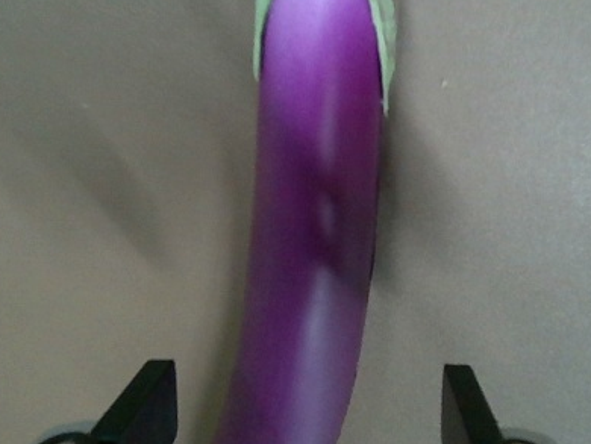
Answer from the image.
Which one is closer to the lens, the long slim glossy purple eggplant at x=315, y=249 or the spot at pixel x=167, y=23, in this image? The long slim glossy purple eggplant at x=315, y=249.
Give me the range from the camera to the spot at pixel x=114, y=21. 187mm.
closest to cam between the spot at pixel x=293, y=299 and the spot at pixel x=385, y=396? The spot at pixel x=293, y=299.
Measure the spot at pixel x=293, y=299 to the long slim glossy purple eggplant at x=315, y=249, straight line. 17mm.
